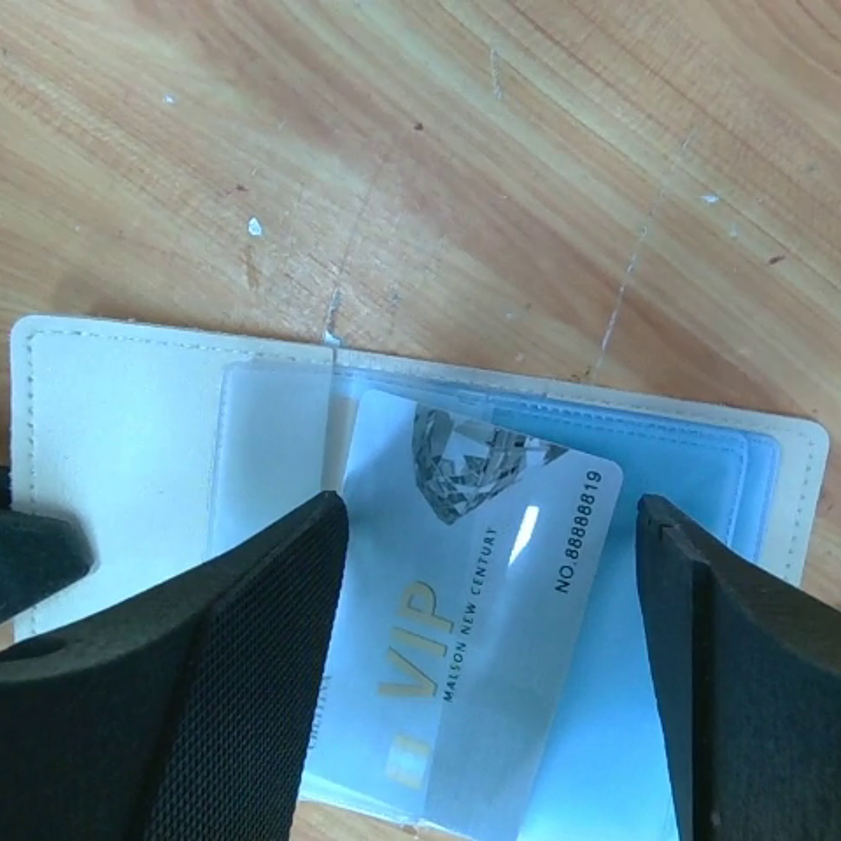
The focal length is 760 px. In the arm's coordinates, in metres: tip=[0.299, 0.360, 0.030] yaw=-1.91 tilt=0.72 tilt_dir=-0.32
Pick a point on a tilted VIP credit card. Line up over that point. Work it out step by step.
Tilted VIP credit card: at (484, 565)
Where the gripper would land: (491, 514)
Offset right in the image ≈ -0.002 m
Offset up in the image ≈ -0.009 m
Image right, in the arm's axes = (cos(yaw), sin(yaw)) = (cos(-1.91), sin(-1.91)) = (-0.333, -0.943)
Image up, in the arm's axes = (-sin(yaw), cos(yaw)) = (0.943, -0.333)
Move = offset right × image right + offset up × image up = -0.002 × (-0.333, -0.943) + (-0.009) × (0.943, -0.333) = (-0.008, 0.005) m
Goal = tip + move = (0.299, 0.360) + (-0.008, 0.005) = (0.291, 0.365) m
Distance to move = √((-0.008)² + 0.005²) = 0.009 m
Lined up already (within 0.02 m)? 0.009 < 0.02, so yes
